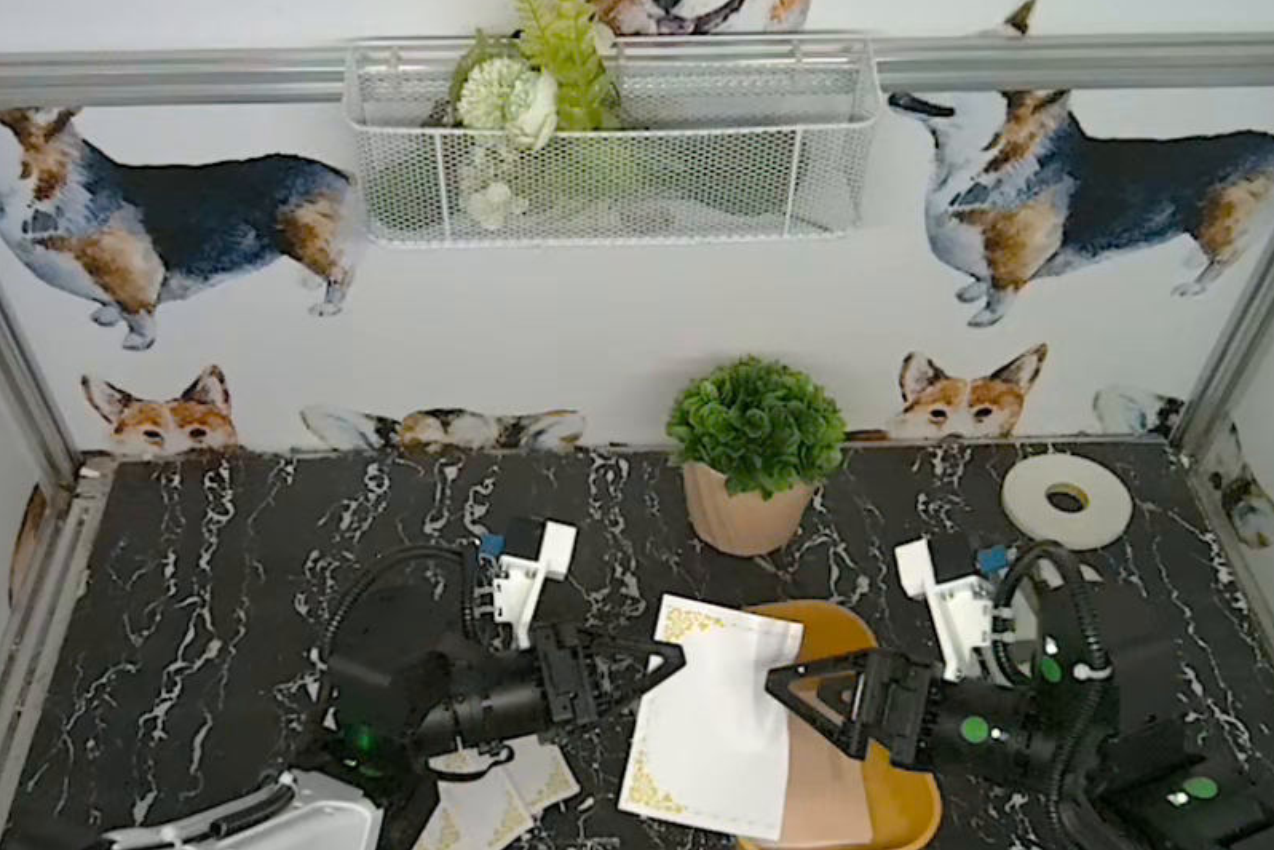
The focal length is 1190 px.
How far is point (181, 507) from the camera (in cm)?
120.7
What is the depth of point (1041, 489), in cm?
120.8
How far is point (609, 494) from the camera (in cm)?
120.7
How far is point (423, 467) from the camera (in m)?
1.23
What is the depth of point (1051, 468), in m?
1.23
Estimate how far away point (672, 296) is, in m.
1.13
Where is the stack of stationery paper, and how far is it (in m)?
(826, 796), 0.978 m
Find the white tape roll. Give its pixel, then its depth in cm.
(1025, 489), 120.9 cm
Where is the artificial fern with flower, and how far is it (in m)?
(511, 96), 0.837 m
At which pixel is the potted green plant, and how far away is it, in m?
(751, 438), 1.013 m
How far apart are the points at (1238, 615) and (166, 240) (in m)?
1.04
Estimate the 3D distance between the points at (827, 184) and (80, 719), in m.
0.78
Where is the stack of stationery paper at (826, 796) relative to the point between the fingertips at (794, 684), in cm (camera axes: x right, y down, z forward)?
6.2, 11.3, 20.2
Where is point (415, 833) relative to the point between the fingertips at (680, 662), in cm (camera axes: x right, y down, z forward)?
-16.5, 9.5, -7.7
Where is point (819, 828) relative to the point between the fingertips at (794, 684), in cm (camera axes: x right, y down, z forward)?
5.2, 13.4, 17.8
